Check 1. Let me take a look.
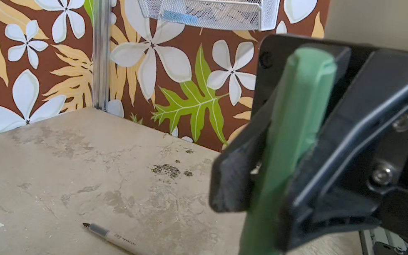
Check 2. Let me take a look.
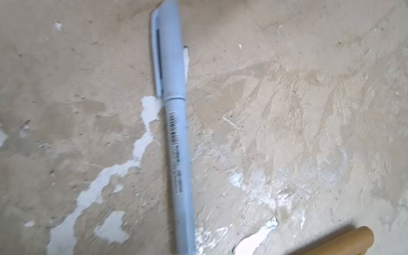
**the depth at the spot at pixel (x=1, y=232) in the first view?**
approximately 0.351 m

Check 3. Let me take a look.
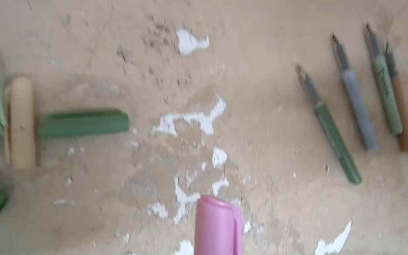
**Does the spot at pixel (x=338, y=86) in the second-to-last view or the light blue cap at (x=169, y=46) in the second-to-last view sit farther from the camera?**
the spot at pixel (x=338, y=86) in the second-to-last view

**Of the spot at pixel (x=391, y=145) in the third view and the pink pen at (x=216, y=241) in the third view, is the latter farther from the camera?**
no

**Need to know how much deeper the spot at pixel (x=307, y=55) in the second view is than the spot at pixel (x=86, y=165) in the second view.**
approximately 0.056 m

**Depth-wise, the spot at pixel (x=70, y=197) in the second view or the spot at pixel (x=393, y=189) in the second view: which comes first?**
the spot at pixel (x=70, y=197) in the second view

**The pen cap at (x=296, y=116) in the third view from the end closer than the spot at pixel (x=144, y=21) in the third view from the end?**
yes

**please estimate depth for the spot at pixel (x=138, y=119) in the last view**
approximately 0.219 m

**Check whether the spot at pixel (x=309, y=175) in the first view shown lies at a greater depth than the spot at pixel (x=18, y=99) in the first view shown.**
no

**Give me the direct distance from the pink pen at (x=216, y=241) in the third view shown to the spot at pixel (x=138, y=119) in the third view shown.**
approximately 0.150 m

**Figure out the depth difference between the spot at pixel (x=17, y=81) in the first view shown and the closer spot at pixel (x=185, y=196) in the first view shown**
approximately 0.134 m

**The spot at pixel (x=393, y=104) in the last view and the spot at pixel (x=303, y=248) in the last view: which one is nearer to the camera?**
the spot at pixel (x=303, y=248) in the last view

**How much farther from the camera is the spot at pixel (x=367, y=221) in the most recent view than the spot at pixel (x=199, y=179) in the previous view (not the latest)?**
0.105 m

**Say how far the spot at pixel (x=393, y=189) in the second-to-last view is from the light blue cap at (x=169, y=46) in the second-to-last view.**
approximately 0.179 m

